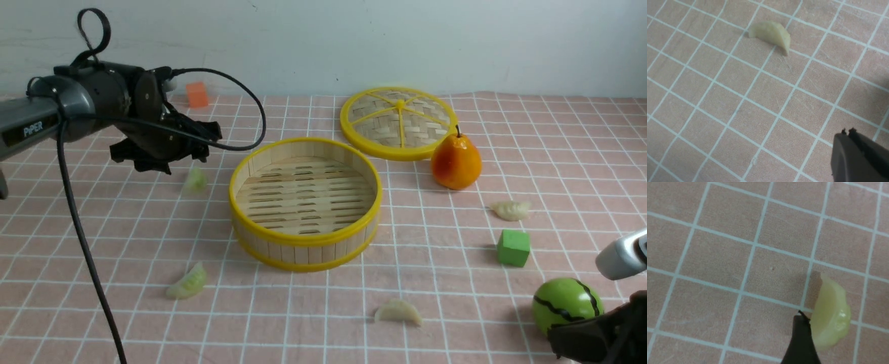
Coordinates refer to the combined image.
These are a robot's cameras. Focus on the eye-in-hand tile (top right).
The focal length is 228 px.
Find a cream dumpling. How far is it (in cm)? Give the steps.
Location: (770, 33)
Edges: (752, 24), (790, 43)
Apparent size = sqrt((790 - 752)^2 + (43 - 24)^2) = 42 px
Physical size: about 5.3 cm
Distance from the camera = focal length * physical size / apparent size = 228 * 5.3 / 42 = 28.8 cm
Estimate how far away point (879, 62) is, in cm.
25.4
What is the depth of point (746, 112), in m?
0.273
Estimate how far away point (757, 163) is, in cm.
25.2
